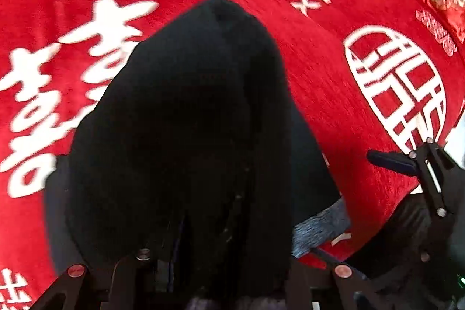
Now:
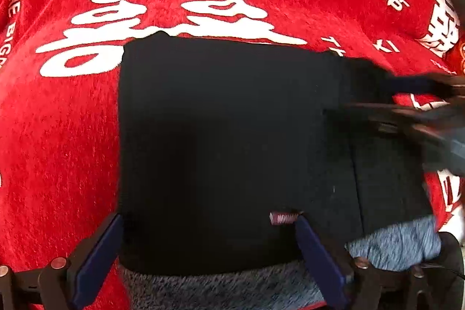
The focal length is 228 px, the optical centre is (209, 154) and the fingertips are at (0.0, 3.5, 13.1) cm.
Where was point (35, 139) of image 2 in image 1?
[30, 249]
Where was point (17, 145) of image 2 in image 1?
[22, 256]
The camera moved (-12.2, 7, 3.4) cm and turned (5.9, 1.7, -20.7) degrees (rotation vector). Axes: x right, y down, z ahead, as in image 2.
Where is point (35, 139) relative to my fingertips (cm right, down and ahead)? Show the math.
Match in image 1: (30, 249)
Lens distortion: too large to triangulate
Estimated depth ≈ 16.9 cm
Right of the camera ≈ -16.5 cm
Down from the camera ≈ -1.4 cm
From the fingertips = (right, down, depth) - fingertips = (-16.5, -1.4, 16.9) - (0.0, 3.5, 13.1) = (-16.5, -4.9, 3.8) cm
Between the fingers? no
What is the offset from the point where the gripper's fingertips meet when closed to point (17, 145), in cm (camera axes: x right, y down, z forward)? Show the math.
Match in image 1: (22, 256)
Lens distortion: too large to triangulate
Estimated depth ≈ 16.5 cm
Right of the camera ≈ -19.0 cm
Down from the camera ≈ -0.9 cm
From the fingertips = (right, down, depth) - fingertips = (-19.0, -0.9, 16.5) - (0.0, 3.5, 13.1) = (-19.0, -4.4, 3.4) cm
Between the fingers? no
